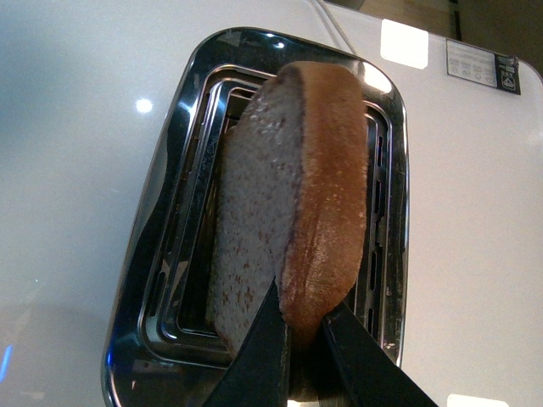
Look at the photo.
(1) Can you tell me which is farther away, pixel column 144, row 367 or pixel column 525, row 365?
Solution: Pixel column 525, row 365.
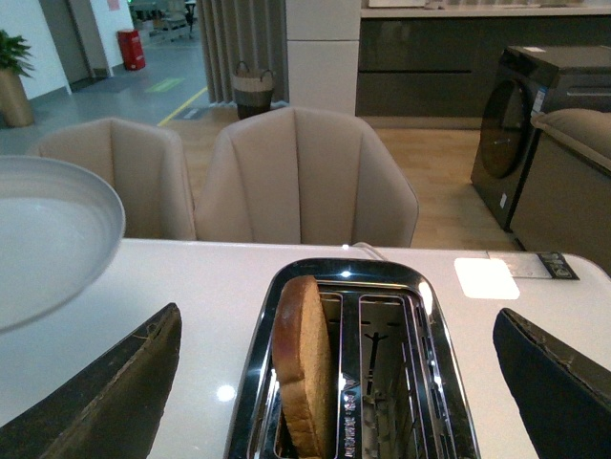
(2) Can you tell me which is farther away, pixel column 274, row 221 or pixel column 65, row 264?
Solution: Pixel column 274, row 221.
